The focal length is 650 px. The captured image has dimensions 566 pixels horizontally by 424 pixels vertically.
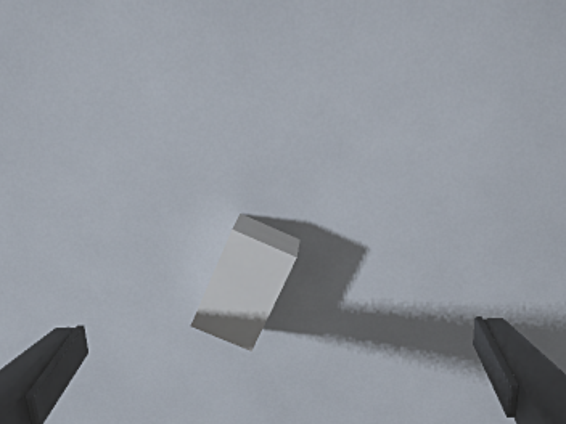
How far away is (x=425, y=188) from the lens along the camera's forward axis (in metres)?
0.172

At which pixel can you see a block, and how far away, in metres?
[246, 283], 0.170 metres

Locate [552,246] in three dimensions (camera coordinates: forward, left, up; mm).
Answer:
(173, -74, -9)

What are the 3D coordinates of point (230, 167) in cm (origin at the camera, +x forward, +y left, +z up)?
(17.5, 1.4, 1.2)

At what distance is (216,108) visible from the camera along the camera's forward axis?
6.71 inches

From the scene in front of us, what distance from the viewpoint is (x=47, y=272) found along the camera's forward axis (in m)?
0.189

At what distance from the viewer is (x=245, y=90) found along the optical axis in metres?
0.168

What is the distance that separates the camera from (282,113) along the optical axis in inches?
6.66

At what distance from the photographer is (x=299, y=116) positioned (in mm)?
169

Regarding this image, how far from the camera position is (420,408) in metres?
0.193

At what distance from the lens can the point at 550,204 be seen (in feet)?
0.557
